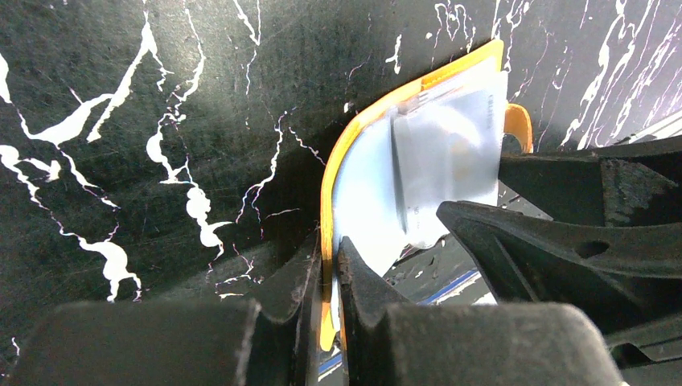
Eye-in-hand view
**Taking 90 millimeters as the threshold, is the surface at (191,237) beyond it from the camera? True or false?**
True.

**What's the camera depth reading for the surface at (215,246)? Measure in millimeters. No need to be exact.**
141 millimeters.

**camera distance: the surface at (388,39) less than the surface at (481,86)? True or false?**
True.

